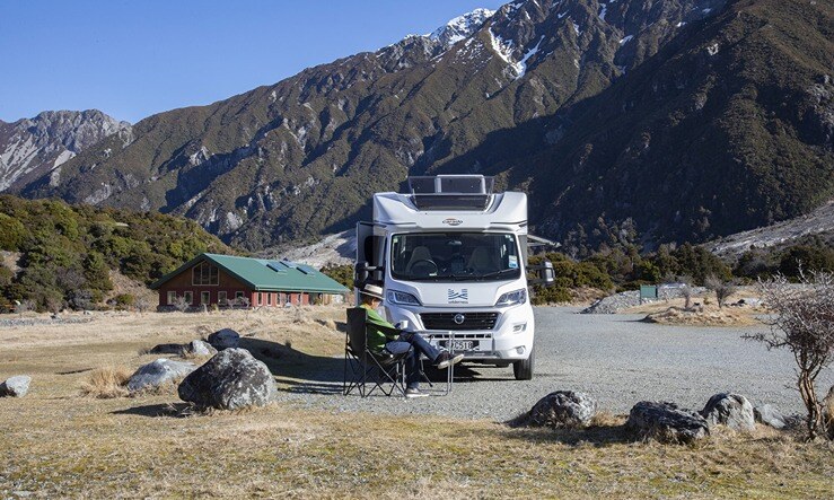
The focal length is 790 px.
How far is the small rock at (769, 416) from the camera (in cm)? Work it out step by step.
Edge pixels: (753, 410), (785, 421)
Actual size ≈ 31.8 cm
Size in pixels = √((785 - 753)² + (421 - 410)²) = 34 px
Distance from the camera = focal length · actual size / size in pixels = 790 · 31.8 / 34 = 738.9 cm
